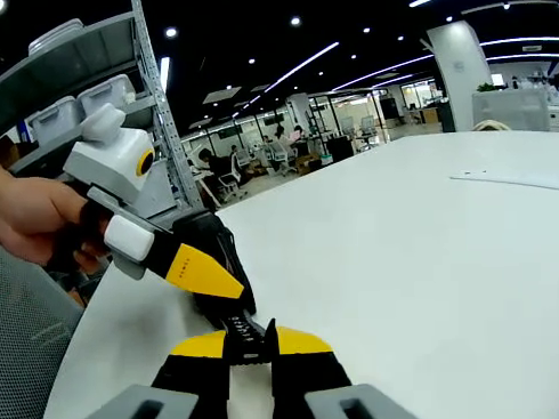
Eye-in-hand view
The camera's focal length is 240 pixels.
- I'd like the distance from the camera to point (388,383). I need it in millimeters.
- 90 mm from the camera.
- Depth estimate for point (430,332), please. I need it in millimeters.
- It's about 108 mm away.
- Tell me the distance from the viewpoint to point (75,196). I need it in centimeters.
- Roughly 13.4 cm from the viewpoint.
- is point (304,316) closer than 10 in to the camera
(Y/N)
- Y
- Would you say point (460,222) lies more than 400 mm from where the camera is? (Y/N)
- N
